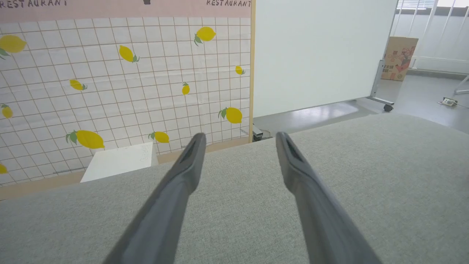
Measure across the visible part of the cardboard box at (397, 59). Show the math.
Actual size ≈ 47.4 cm
Edges: (392, 79), (404, 37)
Size in pixels = √((404 − 392)² + (79 − 37)²) = 44 px
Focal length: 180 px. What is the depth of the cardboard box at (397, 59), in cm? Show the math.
Depth = focal length × actual size / size in pixels = 180 × 47.4 / 44 = 193.9 cm
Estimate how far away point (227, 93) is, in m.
0.800
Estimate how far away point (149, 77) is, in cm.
66.2
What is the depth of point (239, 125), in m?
0.899
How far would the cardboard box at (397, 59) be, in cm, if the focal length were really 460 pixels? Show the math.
Depth = focal length × actual size / size in pixels = 460 × 47.4 / 44 = 495.5 cm
